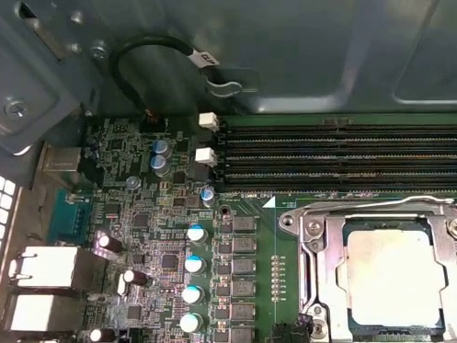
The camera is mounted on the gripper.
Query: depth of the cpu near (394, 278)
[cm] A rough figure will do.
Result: The cpu near (394, 278) is at a depth of 17 cm.
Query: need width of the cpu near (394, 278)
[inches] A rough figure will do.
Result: The width of the cpu near (394, 278) is 2 in.
